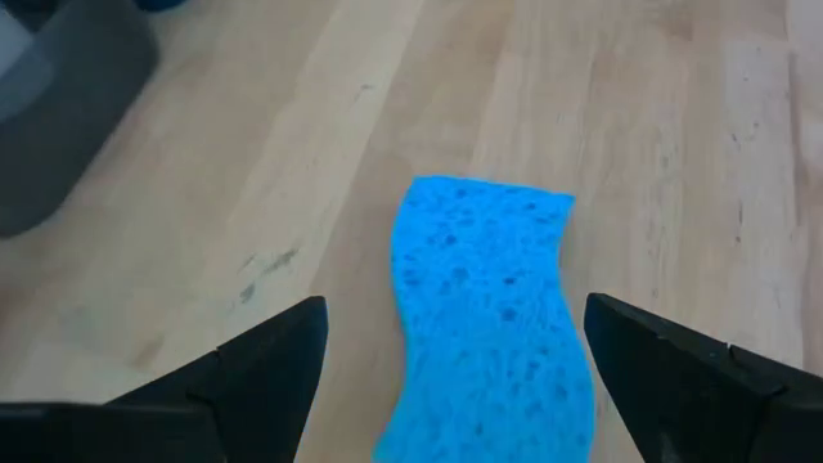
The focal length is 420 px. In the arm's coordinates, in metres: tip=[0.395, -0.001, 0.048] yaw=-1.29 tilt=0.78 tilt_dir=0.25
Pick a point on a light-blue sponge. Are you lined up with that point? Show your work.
Light-blue sponge: at (495, 309)
Where the gripper would land if it went straight down: (440, 341)
Error right in the image ≈ 0.021 m
Error up in the image ≈ 0.012 m
Image right, in the arm's axes = (cos(yaw), sin(yaw)) = (cos(-1.29), sin(-1.29)) = (0.277, -0.961)
Image up, in the arm's axes = (-sin(yaw), cos(yaw)) = (0.961, 0.277)
Move = error right × image right + error up × image up = 0.021 × (0.277, -0.961) + 0.012 × (0.961, 0.277) = (0.017, -0.017) m
Target = tip + move = (0.395, -0.001) + (0.017, -0.017) = (0.412, -0.018) m
Length of the move = √(0.017² + (-0.017)²) = 0.024 m
Lined up (within 0.02 m)? 0.024 ≥ 0.02, so no
